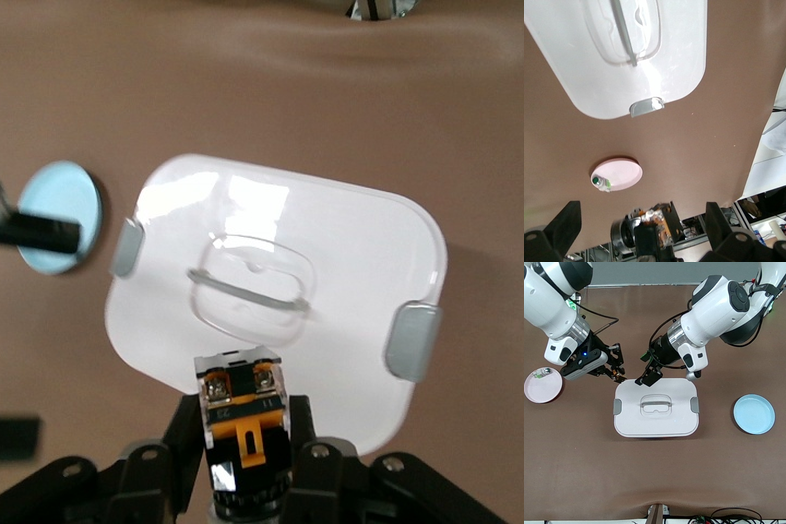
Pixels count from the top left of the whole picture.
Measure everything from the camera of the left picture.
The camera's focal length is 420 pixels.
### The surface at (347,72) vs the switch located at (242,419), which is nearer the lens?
the switch located at (242,419)

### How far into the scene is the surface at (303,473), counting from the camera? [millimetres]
~105 mm

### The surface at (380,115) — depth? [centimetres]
~53.8 cm

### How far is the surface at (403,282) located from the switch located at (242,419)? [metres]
~0.246 m

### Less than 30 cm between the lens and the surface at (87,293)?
no

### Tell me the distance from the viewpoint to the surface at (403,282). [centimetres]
~35.1 cm

